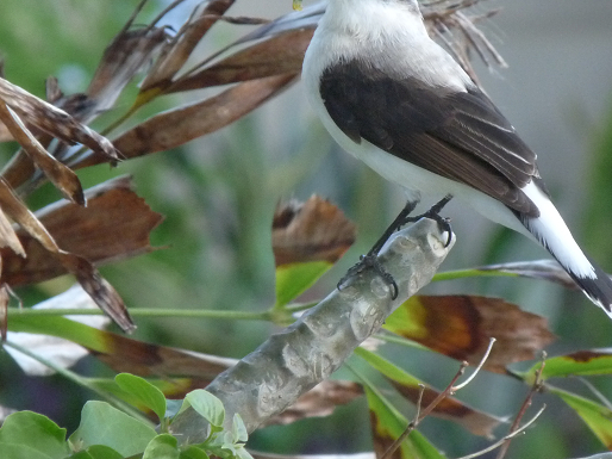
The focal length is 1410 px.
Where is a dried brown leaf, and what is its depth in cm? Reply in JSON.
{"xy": [194, 118], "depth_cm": 44.5}
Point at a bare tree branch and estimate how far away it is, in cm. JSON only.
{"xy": [322, 335], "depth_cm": 37.3}
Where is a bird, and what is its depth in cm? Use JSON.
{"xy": [426, 116], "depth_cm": 46.8}
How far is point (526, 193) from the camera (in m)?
0.461
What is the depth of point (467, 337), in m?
0.437
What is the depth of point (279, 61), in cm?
44.9
